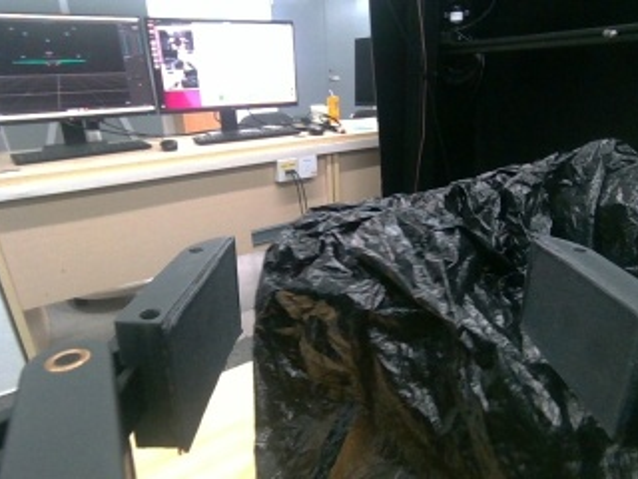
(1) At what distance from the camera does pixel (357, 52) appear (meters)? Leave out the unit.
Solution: 2.404
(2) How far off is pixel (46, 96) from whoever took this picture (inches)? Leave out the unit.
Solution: 61.2
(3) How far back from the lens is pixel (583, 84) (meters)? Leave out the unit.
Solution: 1.218
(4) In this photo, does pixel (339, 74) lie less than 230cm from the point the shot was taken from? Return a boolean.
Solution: False
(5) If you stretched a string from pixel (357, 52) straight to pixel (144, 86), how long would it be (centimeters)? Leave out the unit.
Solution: 122.9
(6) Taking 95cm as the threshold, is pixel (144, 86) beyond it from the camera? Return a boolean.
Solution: True
